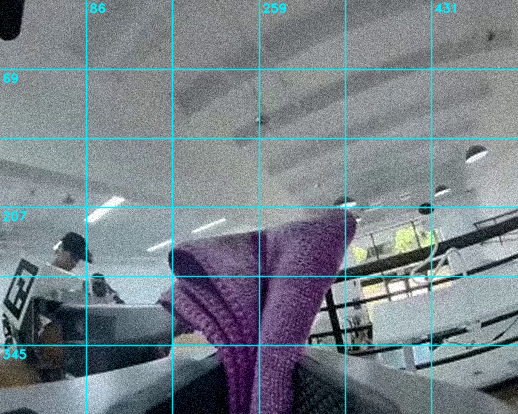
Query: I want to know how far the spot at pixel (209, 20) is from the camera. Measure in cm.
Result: 224 centimeters.
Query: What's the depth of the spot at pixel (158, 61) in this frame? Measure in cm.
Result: 253 centimeters.
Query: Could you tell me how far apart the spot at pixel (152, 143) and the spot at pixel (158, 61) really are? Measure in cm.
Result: 101 centimeters.
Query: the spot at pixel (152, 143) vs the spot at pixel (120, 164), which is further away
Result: The spot at pixel (152, 143).
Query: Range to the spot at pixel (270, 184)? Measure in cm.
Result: 614 centimeters.
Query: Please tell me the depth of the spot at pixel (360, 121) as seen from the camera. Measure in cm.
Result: 511 centimeters.
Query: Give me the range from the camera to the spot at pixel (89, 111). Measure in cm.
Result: 203 centimeters.
